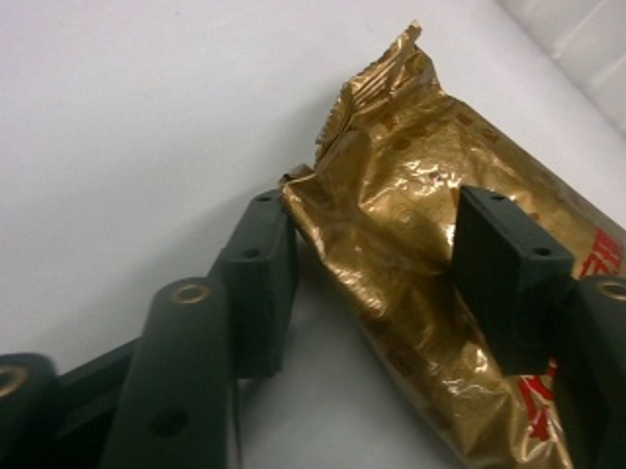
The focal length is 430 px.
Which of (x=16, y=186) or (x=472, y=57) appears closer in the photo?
(x=16, y=186)

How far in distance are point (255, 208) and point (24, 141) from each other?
55 millimetres

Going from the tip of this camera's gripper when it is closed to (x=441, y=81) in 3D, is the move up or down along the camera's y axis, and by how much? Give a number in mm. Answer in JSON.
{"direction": "up", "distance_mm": 65}

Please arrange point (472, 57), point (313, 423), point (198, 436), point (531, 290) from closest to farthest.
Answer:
point (198, 436), point (531, 290), point (313, 423), point (472, 57)

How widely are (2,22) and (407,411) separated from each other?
141 millimetres

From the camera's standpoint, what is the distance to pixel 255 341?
77 mm

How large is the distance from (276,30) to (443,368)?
12.5cm

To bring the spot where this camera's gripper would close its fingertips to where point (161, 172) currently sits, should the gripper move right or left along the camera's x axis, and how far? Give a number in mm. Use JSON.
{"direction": "left", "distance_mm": 57}

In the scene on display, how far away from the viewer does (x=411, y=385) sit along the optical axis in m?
0.086

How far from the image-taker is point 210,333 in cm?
6.5

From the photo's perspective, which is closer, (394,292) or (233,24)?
(394,292)

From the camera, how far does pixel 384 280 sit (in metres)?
0.090

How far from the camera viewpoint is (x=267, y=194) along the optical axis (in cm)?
10.8

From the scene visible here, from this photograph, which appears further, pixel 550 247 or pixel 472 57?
pixel 472 57

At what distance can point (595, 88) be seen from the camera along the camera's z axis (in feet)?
0.640

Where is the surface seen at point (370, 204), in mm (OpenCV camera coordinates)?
(13, -7, 97)

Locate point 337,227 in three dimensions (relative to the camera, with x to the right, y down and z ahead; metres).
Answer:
(0.006, -0.001, 0.094)

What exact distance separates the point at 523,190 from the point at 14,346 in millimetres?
116

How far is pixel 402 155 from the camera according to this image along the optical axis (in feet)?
0.342

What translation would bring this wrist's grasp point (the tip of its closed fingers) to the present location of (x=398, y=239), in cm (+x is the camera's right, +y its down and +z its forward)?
(0.0, -0.1, -1.5)

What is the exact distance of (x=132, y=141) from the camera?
0.365 ft

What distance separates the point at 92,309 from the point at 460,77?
0.160 meters

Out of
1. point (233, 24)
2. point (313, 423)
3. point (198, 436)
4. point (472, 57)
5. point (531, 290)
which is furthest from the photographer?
point (472, 57)

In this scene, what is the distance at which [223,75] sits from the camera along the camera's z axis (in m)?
0.132

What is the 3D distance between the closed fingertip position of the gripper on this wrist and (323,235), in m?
0.025

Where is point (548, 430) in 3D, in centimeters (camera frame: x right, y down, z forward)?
(4.7, 3.9, 8.0)

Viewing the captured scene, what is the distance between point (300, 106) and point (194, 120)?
0.034m
